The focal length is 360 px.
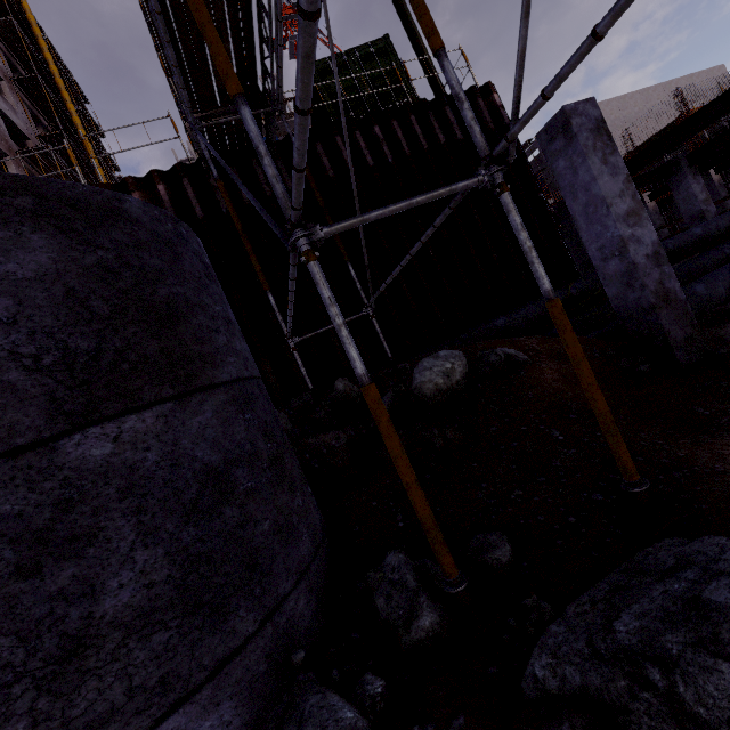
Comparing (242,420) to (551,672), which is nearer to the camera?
(551,672)

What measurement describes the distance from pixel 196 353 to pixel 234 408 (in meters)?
0.48

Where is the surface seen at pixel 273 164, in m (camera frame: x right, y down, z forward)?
(-0.57, -1.24, 2.26)

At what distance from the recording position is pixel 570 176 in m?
5.55

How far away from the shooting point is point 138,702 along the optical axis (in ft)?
5.85

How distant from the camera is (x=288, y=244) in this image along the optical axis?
241cm

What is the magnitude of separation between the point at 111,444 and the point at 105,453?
0.17 ft

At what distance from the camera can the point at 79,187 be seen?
90.8 inches

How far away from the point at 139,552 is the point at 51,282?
61.2 inches

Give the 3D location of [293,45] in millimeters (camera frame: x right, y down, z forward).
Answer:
(-15491, -69522, 79312)

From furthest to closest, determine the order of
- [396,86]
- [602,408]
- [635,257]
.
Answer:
[396,86] → [635,257] → [602,408]

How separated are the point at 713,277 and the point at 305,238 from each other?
9.22 m

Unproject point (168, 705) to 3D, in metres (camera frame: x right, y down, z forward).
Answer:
(-0.99, 1.72, 1.84)

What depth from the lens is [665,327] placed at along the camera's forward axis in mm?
5215

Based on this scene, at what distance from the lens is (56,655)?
1.68 m

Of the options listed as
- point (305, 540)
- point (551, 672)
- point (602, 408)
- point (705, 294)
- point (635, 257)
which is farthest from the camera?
point (705, 294)

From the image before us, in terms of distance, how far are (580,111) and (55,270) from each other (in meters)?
6.63

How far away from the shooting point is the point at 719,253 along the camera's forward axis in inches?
349

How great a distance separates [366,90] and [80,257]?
10.4 meters

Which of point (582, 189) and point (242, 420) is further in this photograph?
point (582, 189)

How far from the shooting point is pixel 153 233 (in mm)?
2680

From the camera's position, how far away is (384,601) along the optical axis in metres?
2.53

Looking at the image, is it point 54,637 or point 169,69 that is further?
point 169,69
